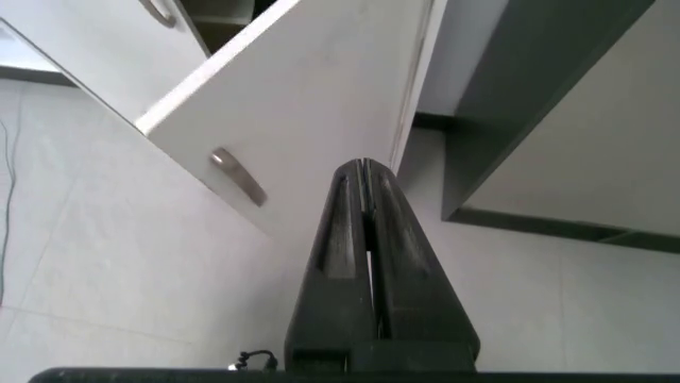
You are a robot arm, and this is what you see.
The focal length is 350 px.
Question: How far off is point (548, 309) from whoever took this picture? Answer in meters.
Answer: 0.910

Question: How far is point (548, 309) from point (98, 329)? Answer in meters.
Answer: 1.280

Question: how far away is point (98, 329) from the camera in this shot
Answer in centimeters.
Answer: 102.2

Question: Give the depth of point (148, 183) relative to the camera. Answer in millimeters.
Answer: 1114

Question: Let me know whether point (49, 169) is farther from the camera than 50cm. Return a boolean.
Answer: true

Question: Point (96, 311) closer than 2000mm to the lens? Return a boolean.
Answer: true

